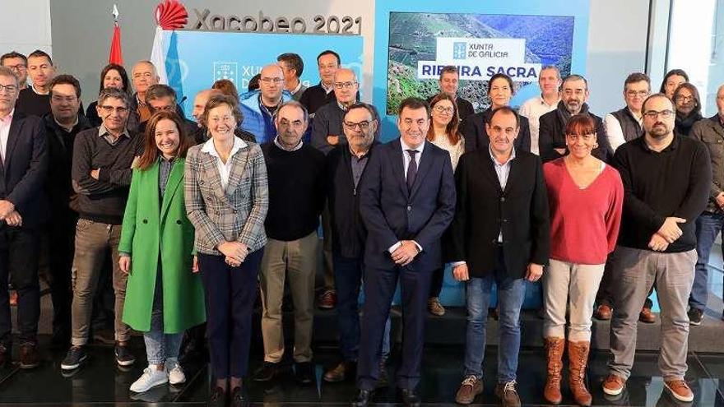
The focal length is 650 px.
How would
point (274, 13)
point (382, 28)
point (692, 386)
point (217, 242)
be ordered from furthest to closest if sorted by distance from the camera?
point (274, 13), point (382, 28), point (692, 386), point (217, 242)

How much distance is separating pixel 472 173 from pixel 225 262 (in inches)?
53.4

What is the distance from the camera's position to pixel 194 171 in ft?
10.7

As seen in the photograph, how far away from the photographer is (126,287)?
3.75 meters

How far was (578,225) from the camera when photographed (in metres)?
3.35

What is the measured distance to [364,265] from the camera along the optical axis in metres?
3.40

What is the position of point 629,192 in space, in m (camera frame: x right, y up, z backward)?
(1.44, 0.06, -3.46)

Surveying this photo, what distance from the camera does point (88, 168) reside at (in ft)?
11.9

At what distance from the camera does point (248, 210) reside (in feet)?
11.0

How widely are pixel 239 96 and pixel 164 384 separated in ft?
6.63

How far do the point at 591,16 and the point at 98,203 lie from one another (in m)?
5.87

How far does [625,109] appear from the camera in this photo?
14.3 ft

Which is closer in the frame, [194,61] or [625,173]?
[625,173]

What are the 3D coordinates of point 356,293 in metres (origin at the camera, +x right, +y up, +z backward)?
(-0.03, -0.51, -3.62)

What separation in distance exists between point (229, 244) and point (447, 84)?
89.2 inches

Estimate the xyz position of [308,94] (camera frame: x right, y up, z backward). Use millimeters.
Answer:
(-407, 832, -4949)

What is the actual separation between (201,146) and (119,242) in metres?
0.81

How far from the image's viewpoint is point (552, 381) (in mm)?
3584

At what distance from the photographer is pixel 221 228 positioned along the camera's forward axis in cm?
326

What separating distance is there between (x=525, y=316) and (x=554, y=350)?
0.86 metres

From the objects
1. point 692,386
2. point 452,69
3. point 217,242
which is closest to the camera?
point 217,242

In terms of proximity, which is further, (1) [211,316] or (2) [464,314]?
(2) [464,314]

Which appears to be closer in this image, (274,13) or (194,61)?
(194,61)
